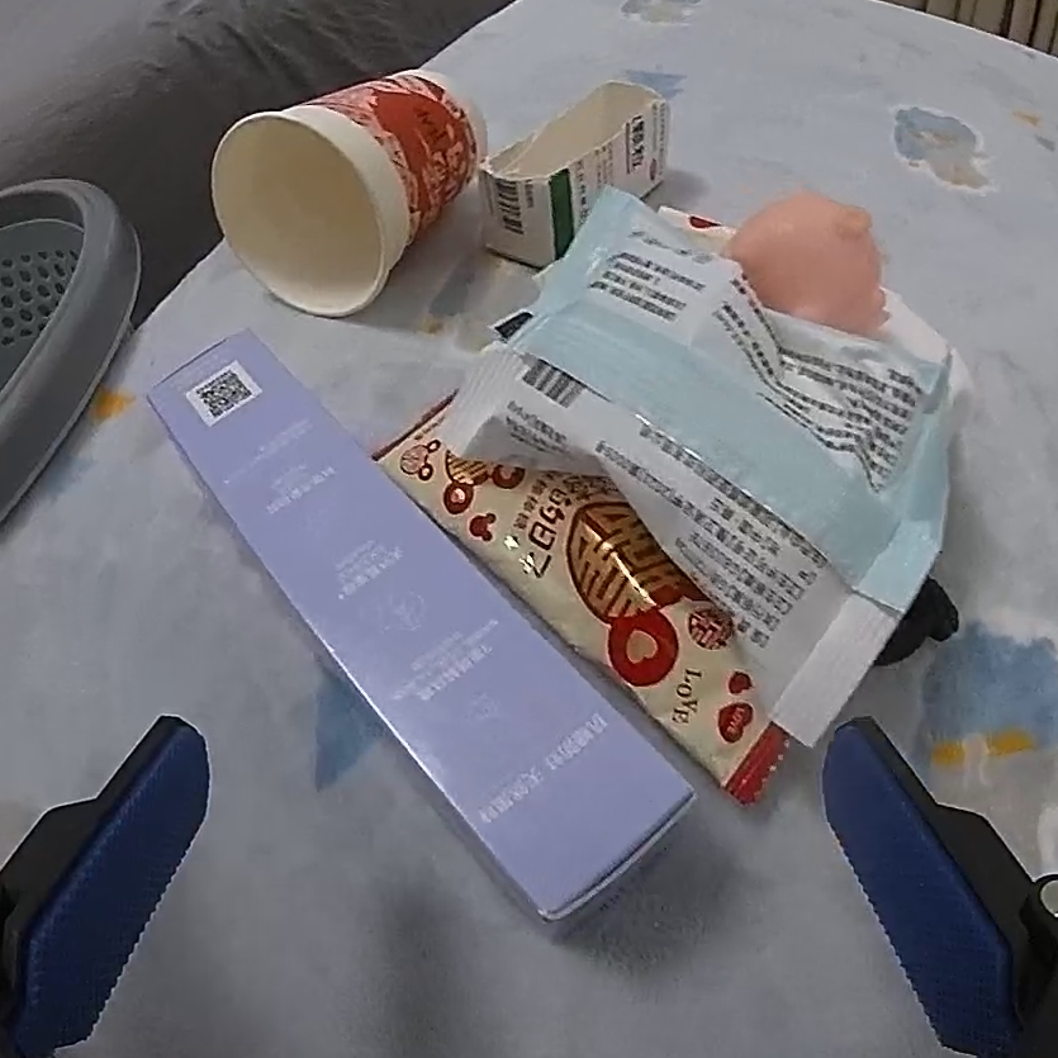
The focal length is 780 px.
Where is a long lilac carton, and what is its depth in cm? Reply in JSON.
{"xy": [541, 773], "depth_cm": 11.9}
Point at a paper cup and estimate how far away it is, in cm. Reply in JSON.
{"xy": [322, 190], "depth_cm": 21.7}
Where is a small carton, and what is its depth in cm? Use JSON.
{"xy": [611, 138], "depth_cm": 23.9}
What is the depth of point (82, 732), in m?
0.172
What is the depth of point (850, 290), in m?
0.140
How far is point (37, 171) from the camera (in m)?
0.399
